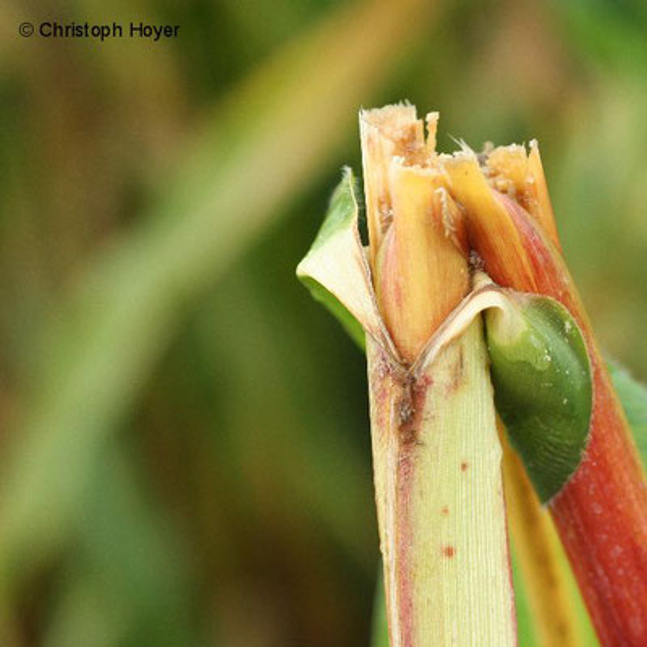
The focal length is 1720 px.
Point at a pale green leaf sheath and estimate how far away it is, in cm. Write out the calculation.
Position in the image: (427, 461)
Edge pixels: (346, 177), (476, 642)
Size in the image = √((476 - 346)² + (642 - 177)²) = 483 px
Real size ≈ 7.3 cm
Depth = focal length · real size / size in the image = 1720 · 7.3 / 483 = 26.0 cm
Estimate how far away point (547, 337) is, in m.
0.266
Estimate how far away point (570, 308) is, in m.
0.277
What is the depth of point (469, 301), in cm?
26.3
